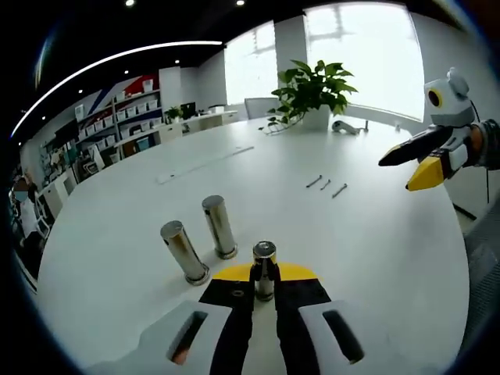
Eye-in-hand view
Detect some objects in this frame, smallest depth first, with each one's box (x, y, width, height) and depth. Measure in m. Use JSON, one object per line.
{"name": "green potted plant", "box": [268, 60, 90, 70], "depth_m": 0.614}
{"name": "office chair", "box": [245, 98, 34, 22], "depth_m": 1.470}
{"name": "green potted plant", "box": [166, 106, 17, 17], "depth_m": 2.621}
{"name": "white storage bin", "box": [127, 105, 10, 12], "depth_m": 3.242}
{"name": "white storage bin", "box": [142, 80, 11, 13], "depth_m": 3.291}
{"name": "white storage bin", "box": [138, 102, 9, 11], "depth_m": 3.450}
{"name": "white storage bin", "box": [148, 99, 10, 11], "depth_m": 3.657}

